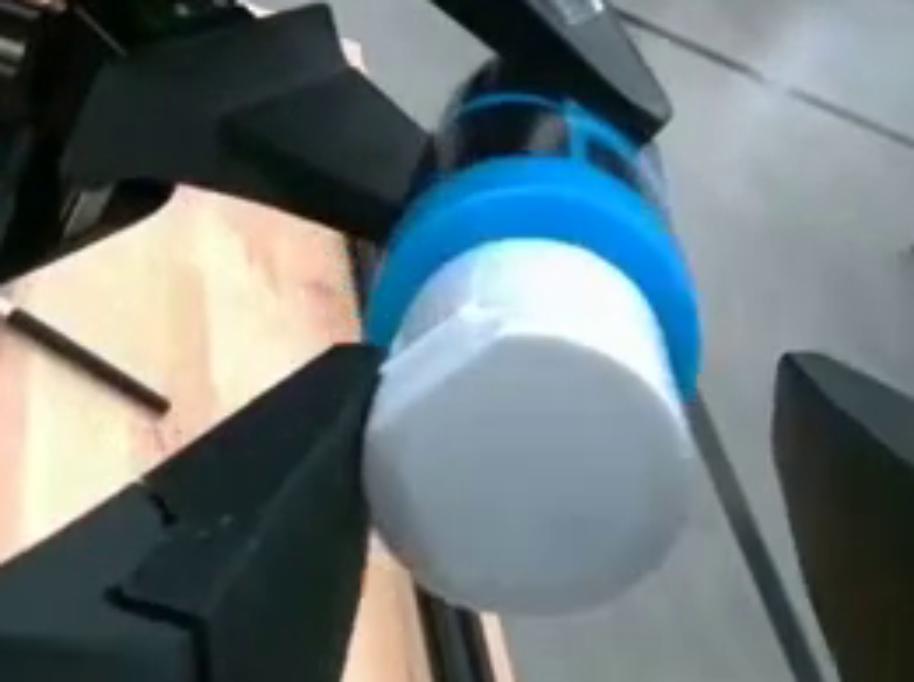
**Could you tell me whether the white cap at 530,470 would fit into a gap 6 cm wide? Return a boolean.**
True

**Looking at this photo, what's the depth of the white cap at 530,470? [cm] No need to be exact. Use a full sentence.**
Along the camera's viewing axis, the white cap at 530,470 is 9 cm out.

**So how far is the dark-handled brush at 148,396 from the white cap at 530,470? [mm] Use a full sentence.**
In the real scene, the dark-handled brush at 148,396 and the white cap at 530,470 are separated by 463 mm, point to point.

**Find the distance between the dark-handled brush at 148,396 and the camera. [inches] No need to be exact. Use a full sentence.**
The z-distance from the camera to the dark-handled brush at 148,396 is 21 in.

